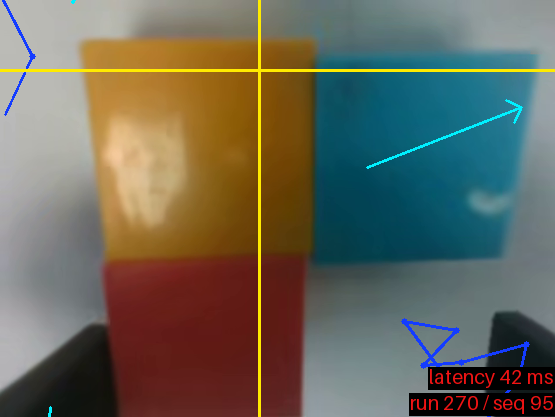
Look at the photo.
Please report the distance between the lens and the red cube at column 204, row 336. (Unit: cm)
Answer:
The red cube at column 204, row 336 sits about 10.9 centimeters away.
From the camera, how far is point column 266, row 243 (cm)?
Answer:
Its depth is about 10.5 centimeters.
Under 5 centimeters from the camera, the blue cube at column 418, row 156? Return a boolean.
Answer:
false
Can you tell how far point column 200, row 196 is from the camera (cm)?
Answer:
Point column 200, row 196 sits about 10.2 centimeters away.
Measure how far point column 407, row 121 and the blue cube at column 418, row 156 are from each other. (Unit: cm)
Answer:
It's about 0.7 centimeters.
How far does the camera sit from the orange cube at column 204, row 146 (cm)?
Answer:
9.9 centimeters, roughly.
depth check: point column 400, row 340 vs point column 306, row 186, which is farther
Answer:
point column 400, row 340
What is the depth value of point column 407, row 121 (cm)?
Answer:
Depth: 10.1 centimeters.
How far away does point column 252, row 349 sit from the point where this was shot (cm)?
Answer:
It's 11.0 centimeters away.
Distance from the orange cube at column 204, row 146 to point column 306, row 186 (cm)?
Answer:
Estimated: 2.1 centimeters.
